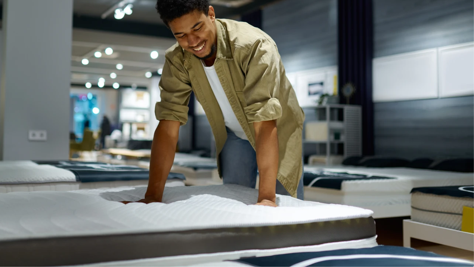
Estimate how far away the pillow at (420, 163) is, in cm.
476.2
